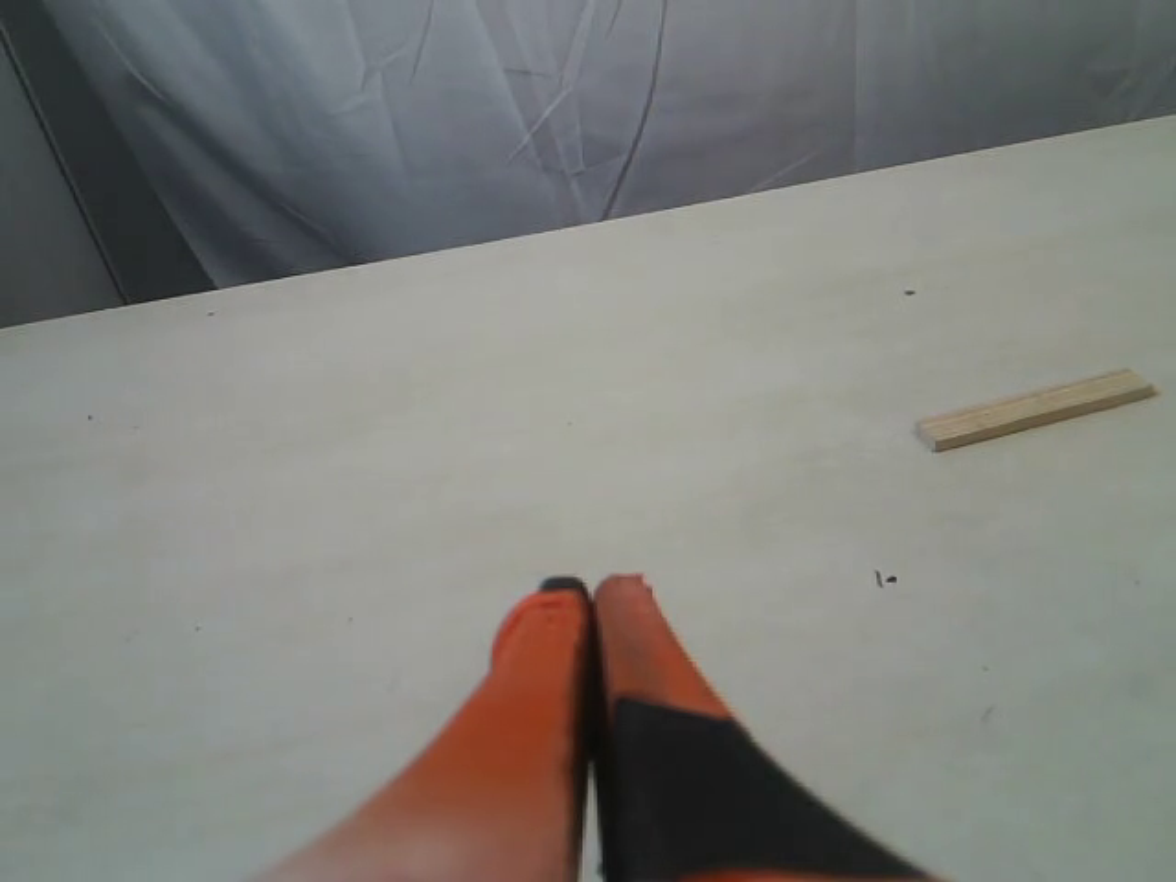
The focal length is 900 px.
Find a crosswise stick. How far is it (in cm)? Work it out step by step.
Pixel: (1035, 408)
Opposite edges: (919, 438), (1147, 381)
Apparent size = sqrt((1147 - 919)**2 + (438 - 381)**2) = 235 px
True size ~ 11.4 cm
Depth = focal length * true size / apparent size = 900 * 11.4 / 235 = 43.7 cm
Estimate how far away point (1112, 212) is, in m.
0.593
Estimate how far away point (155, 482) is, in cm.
47.0
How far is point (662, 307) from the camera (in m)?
0.560
